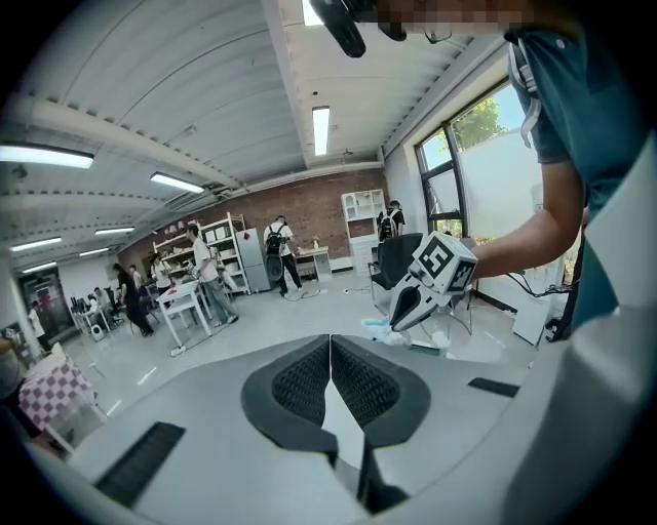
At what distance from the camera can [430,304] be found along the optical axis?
255 millimetres

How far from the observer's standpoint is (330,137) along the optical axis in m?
3.412

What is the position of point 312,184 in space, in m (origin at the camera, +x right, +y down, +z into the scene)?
(-0.575, -2.568, 4.925)

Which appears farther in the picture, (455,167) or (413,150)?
(413,150)

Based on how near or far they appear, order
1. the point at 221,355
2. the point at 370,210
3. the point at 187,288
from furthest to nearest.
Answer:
the point at 370,210, the point at 187,288, the point at 221,355

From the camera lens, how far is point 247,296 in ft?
14.358

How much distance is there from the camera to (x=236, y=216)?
4.628 metres

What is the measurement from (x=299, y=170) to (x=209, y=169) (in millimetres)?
2842

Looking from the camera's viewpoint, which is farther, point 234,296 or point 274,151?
point 234,296

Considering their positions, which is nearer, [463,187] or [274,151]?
[463,187]

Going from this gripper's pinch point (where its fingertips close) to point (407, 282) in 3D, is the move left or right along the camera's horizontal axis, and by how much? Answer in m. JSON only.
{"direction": "right", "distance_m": 0.160}

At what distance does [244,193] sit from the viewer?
4.549m

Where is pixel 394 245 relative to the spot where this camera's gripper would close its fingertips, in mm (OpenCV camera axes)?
(952, -257, 2058)

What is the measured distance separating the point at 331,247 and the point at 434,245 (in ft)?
17.185

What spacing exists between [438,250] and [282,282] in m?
4.135

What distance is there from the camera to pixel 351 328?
2.388 metres

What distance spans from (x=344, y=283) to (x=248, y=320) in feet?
8.867

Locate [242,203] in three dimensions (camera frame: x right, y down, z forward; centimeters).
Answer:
(-306.2, -197.8, 486.6)

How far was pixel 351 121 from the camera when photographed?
9.277 ft

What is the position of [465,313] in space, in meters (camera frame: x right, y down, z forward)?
(2.271, 0.904, 2.010)

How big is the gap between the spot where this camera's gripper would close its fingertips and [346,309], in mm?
3109

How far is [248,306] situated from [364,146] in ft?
18.898

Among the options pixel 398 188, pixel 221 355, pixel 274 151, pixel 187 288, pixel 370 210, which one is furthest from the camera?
pixel 370 210

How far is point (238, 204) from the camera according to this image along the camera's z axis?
15.944 ft

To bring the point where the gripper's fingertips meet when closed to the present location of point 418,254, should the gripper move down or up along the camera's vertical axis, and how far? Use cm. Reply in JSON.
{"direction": "up", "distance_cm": 6.2}

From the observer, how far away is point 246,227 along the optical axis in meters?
5.043

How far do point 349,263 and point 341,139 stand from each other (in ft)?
13.024
